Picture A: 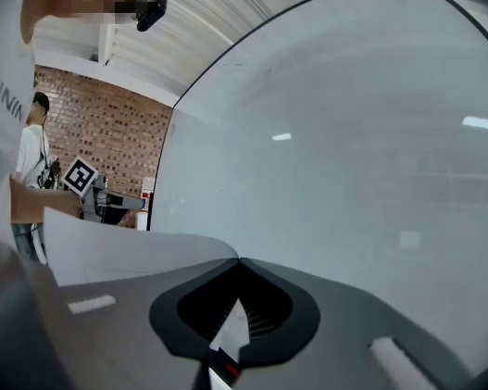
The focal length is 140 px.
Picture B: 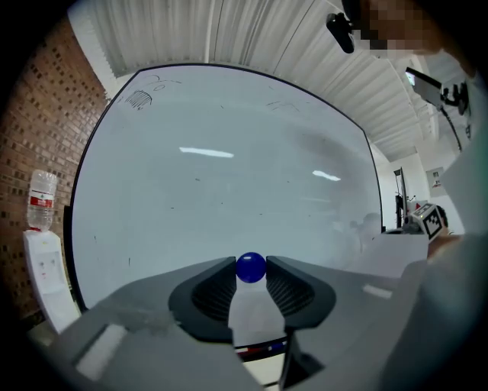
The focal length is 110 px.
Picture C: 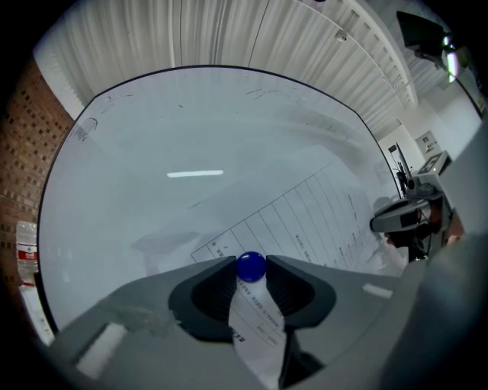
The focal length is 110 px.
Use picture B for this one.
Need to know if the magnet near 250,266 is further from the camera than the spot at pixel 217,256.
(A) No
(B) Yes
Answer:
A
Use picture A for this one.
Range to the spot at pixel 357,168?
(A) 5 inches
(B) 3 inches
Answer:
A
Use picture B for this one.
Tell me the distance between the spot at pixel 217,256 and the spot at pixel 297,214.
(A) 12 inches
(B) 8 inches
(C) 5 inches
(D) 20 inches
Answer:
B
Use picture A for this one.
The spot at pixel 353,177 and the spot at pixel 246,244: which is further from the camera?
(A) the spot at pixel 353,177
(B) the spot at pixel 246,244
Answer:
B
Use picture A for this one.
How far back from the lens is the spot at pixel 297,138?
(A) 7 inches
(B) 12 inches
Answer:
A
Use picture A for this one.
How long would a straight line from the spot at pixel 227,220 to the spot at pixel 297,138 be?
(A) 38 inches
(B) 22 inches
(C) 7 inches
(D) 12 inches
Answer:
C
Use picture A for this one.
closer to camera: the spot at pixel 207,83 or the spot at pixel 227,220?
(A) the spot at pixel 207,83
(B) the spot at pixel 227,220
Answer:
B
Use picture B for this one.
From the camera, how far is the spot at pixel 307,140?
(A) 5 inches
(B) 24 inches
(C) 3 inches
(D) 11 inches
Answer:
D
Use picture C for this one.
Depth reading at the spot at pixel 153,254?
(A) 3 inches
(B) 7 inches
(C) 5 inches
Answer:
A
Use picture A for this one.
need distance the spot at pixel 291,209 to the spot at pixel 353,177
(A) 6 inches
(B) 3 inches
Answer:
B
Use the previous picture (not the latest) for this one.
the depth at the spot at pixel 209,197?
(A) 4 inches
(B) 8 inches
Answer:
B
